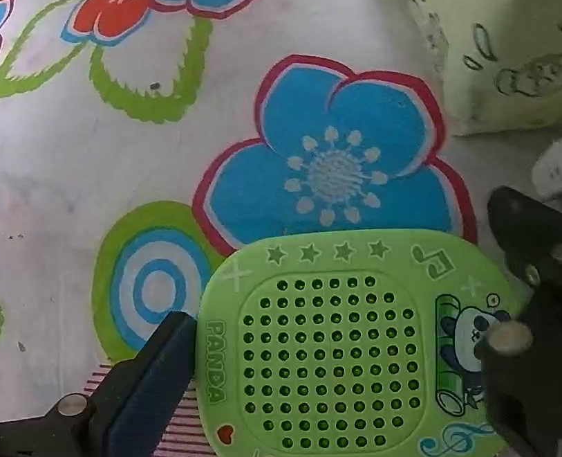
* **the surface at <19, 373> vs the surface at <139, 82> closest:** surface at <19, 373>
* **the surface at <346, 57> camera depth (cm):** 14.4
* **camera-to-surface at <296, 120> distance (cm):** 13.9
